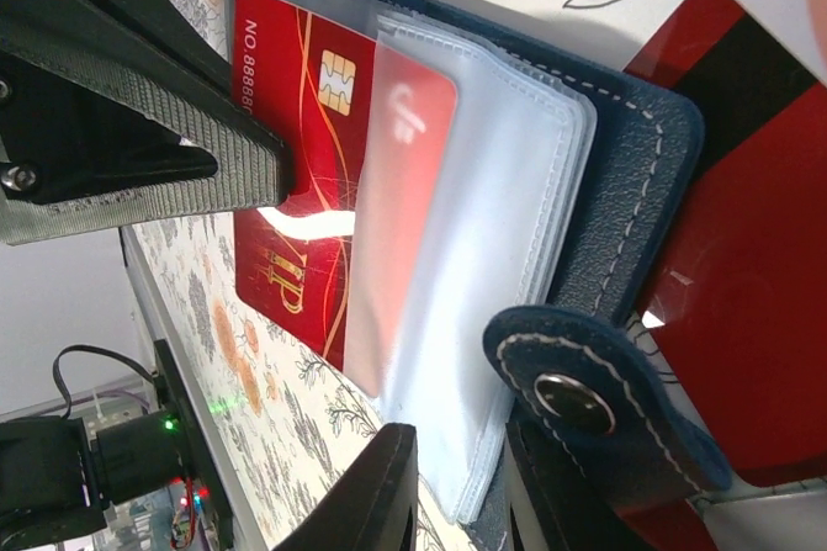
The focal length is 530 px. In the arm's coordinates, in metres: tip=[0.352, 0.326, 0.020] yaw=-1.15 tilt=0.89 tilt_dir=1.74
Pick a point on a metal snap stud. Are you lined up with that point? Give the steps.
Metal snap stud: at (570, 399)
Where the gripper would land, going straight down: (494, 438)
Error right in the image ≈ 0.022 m
Error up in the image ≈ 0.019 m
Image right, in the arm's axes = (cos(yaw), sin(yaw)) = (cos(-1.15), sin(-1.15)) = (0.408, -0.913)
Image up, in the arm's axes = (-sin(yaw), cos(yaw)) = (0.913, 0.408)
Move = error right × image right + error up × image up = 0.022 × (0.408, -0.913) + 0.019 × (0.913, 0.408) = (0.026, -0.012) m
Goal = tip + move = (0.352, 0.326) + (0.026, -0.012) = (0.378, 0.314) m
Distance to move = √(0.026² + (-0.012)²) = 0.029 m
Lined up (within 0.02 m)? 0.029 ≥ 0.02, so no
